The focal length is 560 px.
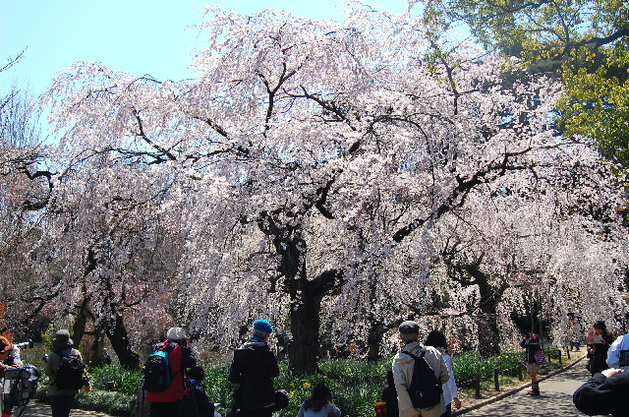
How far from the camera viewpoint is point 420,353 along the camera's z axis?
4.86m

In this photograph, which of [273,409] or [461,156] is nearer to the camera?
[273,409]

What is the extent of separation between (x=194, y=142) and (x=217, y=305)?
3.19m

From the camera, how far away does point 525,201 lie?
553 inches

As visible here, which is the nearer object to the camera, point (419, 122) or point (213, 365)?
point (419, 122)

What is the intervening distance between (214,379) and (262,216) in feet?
12.3

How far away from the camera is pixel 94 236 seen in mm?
9859

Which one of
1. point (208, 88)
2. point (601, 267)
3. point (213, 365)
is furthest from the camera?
point (601, 267)

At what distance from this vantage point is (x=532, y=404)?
455 inches

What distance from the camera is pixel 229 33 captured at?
9414mm

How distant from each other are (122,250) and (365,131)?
4790 mm

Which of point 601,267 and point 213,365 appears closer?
point 213,365

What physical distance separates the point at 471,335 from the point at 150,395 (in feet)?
50.9

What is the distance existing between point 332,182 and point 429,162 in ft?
5.30

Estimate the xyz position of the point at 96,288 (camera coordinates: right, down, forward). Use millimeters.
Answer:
(-4419, 1626, 11297)

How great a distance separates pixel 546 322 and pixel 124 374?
19.5 meters

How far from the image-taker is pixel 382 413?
6.39 metres

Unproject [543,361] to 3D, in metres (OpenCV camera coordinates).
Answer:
(5.36, 3.58, 13.05)

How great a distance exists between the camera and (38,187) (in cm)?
1307

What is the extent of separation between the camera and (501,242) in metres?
16.6

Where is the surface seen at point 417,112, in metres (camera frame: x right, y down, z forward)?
(1.54, -1.44, 8.35)

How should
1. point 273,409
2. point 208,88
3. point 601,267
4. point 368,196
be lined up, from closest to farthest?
point 273,409, point 368,196, point 208,88, point 601,267

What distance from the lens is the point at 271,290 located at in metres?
10.8
